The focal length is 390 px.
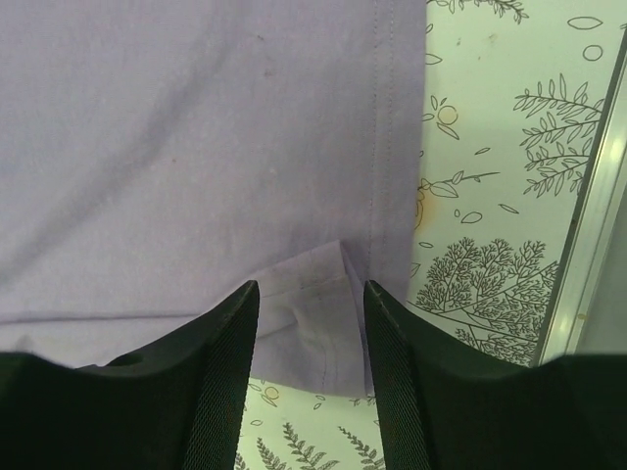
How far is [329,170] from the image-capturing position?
0.552 ft

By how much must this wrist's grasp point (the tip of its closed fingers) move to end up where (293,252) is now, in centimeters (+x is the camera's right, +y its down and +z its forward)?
(-0.8, -1.3, 3.1)

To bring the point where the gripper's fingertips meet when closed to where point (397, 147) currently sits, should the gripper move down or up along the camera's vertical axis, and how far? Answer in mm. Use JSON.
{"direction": "up", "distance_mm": 57}

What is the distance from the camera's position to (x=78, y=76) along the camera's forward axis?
6.99 inches

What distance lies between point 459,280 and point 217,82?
0.451 ft

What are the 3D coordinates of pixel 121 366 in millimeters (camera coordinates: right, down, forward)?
(-34, 23, 68)

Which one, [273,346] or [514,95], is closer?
[514,95]

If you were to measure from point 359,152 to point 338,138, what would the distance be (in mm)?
10

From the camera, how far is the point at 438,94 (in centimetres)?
15.5

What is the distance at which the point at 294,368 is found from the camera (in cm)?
18.6

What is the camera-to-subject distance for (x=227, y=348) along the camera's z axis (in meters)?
0.094

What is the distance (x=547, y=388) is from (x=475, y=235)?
0.452 ft

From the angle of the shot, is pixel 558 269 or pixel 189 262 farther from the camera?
pixel 189 262

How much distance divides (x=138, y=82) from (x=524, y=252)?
187mm

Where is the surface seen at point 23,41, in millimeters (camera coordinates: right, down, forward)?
(-136, -92, 178)

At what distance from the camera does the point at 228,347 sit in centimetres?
9.5

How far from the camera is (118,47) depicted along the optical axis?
17.1 centimetres

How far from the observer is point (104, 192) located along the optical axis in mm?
191

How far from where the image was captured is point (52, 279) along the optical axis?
0.209 m

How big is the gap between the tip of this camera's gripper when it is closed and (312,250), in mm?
32

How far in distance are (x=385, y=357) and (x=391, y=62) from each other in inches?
4.50

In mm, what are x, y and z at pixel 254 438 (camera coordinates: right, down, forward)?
(-33, 109, 210)

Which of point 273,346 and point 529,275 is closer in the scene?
point 529,275

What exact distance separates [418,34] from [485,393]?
14.6 centimetres

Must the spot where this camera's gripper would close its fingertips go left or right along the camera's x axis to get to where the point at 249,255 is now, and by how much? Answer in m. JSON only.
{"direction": "left", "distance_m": 0.030}
